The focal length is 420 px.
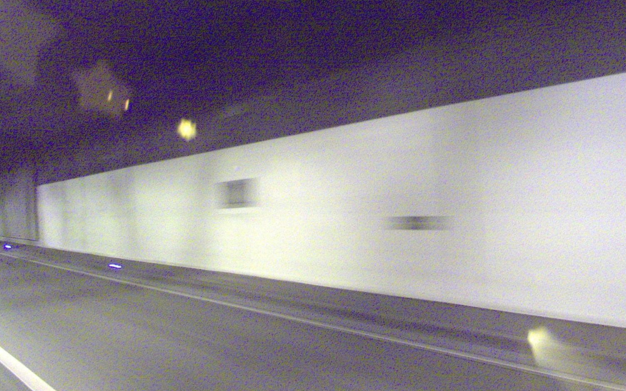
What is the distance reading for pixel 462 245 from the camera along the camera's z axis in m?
5.65

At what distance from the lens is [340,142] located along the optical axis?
23.2ft

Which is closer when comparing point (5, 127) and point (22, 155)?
point (5, 127)

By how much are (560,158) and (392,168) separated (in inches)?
87.7

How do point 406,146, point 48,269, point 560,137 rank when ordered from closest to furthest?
point 560,137 → point 406,146 → point 48,269

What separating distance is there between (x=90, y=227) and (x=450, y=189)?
13144mm

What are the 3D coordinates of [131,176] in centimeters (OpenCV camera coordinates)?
(-530, -54, 1219)

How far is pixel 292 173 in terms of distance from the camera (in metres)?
7.81

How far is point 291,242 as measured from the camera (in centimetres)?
781

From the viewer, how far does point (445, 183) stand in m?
5.80

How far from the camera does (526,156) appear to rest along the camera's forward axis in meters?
5.13

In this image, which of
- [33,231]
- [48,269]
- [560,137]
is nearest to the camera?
[560,137]

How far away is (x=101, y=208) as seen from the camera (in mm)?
13801

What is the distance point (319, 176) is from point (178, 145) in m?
4.82

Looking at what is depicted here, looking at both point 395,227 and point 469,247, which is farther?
point 395,227

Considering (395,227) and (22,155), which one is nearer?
(395,227)

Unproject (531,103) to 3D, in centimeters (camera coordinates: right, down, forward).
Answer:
(264, -108, 506)

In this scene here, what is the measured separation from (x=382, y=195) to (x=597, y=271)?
2931 mm

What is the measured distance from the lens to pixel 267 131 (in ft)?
27.2

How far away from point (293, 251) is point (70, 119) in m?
11.3

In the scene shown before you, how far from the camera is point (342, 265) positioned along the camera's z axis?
6.98 metres

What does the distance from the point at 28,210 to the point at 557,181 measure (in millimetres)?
22205

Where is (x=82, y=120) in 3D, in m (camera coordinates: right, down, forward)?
(-8.18, -2.59, 14.88)
